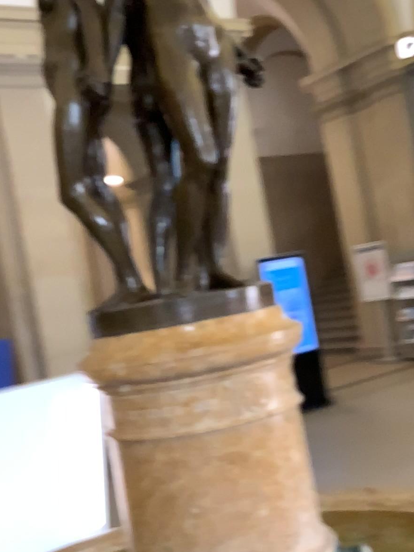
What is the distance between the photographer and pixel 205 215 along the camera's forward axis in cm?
165

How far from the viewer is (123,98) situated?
1.83m

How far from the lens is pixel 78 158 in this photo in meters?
1.72

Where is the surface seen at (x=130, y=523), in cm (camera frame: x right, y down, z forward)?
(-16, 54, 165)

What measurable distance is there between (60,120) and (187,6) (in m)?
0.37

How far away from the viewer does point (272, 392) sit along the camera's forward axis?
161cm

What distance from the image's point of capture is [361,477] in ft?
9.05

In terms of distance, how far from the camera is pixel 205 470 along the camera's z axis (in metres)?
1.57

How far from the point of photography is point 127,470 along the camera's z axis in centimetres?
165

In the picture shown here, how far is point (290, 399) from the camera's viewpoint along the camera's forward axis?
1657 millimetres

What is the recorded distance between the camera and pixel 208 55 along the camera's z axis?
5.44 feet

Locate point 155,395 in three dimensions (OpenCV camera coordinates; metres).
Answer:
(-0.11, 0.25, 1.58)

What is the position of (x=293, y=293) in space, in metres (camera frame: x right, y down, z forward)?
(0.20, 0.04, 1.77)

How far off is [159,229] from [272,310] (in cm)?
41
